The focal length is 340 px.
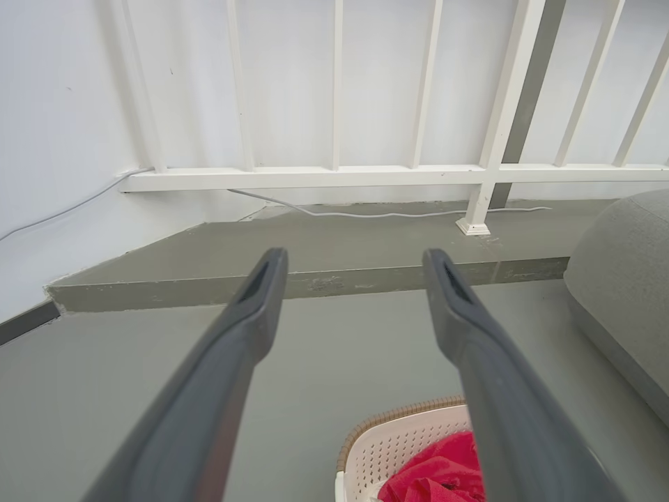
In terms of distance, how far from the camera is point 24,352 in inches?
26.12

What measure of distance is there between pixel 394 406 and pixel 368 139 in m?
0.725

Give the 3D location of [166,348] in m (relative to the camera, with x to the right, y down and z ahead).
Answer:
(-0.333, 0.192, 0.684)

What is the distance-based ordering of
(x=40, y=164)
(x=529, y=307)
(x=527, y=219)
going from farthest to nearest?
(x=527, y=219), (x=529, y=307), (x=40, y=164)

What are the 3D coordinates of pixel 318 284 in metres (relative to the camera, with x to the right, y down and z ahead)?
(-0.037, 0.075, 0.789)

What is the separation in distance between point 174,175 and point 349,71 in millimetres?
515

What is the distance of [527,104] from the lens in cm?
93.5

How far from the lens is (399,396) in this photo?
60.4cm

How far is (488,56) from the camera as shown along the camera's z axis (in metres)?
0.900

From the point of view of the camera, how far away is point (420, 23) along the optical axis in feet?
2.731

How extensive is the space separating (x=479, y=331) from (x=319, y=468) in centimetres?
53.0

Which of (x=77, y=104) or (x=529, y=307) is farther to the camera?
(x=529, y=307)

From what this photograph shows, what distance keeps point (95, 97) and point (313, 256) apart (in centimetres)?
53.9

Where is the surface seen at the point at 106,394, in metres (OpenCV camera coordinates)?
(-0.399, 0.252, 0.599)

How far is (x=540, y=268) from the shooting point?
84.9cm

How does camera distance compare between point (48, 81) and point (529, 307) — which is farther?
point (529, 307)

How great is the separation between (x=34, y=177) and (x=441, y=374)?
32.72 inches

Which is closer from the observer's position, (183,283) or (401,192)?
(183,283)

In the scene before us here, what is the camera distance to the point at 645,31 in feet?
2.547

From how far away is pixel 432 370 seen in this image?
0.648m

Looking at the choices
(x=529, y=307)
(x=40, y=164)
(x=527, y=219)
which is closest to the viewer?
(x=40, y=164)

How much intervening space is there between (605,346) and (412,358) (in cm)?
36.2

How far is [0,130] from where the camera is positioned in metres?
0.544
